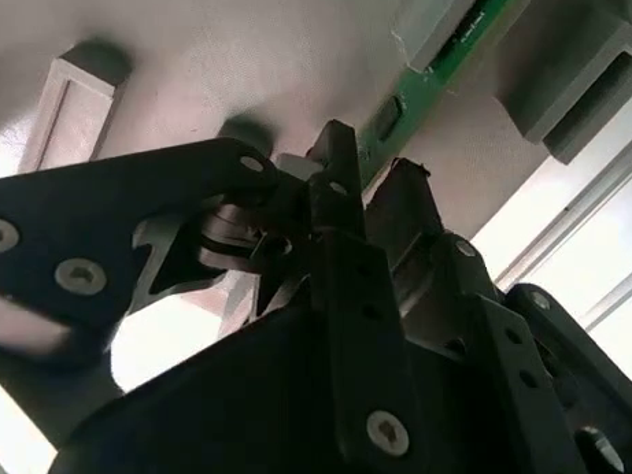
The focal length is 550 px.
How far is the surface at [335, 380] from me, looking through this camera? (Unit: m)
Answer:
approximately 0.071m
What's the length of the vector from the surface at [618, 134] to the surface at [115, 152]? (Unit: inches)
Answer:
approximately 6.2in
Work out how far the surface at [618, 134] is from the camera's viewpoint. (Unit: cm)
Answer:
approximately 16.3cm
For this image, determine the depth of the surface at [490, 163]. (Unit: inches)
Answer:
approximately 6.5in
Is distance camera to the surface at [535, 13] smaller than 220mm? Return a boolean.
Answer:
true
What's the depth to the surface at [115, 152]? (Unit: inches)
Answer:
approximately 6.7in
